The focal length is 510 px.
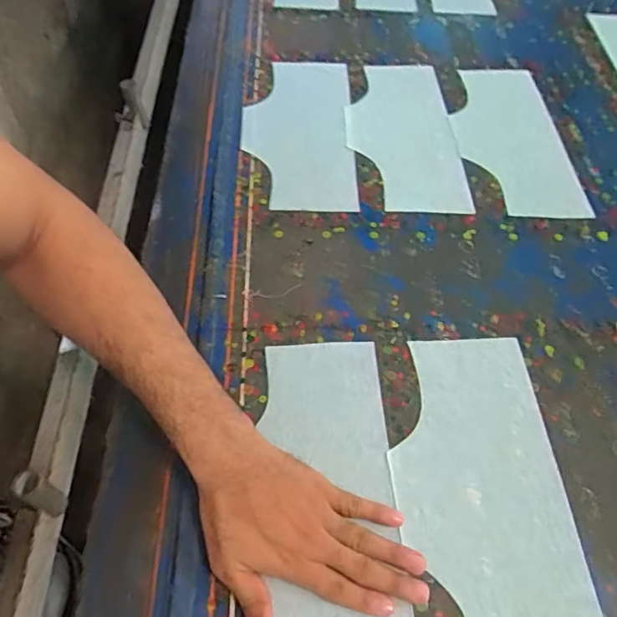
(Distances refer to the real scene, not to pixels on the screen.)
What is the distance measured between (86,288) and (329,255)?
290 millimetres

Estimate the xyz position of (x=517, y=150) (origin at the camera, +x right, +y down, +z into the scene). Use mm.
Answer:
(304, -230, 746)

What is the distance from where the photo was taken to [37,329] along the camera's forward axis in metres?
1.300

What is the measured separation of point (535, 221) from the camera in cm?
64.5

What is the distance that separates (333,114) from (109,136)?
108.4cm

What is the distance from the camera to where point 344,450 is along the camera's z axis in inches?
18.35

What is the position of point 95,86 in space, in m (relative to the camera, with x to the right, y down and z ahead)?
(-0.628, -0.655, 1.508)

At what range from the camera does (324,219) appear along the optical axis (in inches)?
24.41

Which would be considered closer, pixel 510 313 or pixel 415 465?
pixel 415 465

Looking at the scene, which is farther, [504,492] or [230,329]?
[230,329]

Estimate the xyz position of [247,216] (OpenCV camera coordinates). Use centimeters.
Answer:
(-7.4, -11.0, 61.5)

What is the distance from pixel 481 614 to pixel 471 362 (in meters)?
0.222

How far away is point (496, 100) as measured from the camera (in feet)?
2.623

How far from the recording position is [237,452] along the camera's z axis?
0.393m

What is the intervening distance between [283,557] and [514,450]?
0.771 feet

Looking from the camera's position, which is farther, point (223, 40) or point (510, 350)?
point (223, 40)

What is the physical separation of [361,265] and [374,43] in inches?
18.05

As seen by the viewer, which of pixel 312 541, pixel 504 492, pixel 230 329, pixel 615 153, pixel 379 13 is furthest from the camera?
pixel 379 13

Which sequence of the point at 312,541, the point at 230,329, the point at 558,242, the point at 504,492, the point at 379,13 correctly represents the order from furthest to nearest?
the point at 379,13 → the point at 558,242 → the point at 230,329 → the point at 504,492 → the point at 312,541

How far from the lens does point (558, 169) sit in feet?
2.378

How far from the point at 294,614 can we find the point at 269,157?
511 mm

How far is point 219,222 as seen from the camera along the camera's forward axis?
60.8 centimetres

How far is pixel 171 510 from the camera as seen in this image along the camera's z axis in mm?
429
